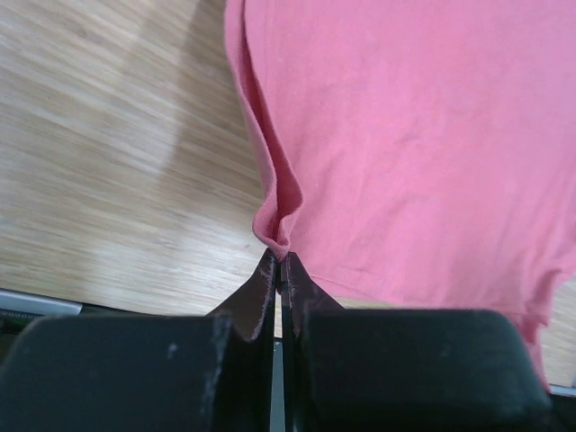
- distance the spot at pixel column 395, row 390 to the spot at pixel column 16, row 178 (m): 0.233
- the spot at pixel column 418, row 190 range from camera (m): 0.317
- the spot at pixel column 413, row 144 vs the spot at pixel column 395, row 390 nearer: spot at pixel column 395, row 390
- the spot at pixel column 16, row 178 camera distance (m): 0.194
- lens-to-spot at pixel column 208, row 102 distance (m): 0.235
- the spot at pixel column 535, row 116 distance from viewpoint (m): 0.342
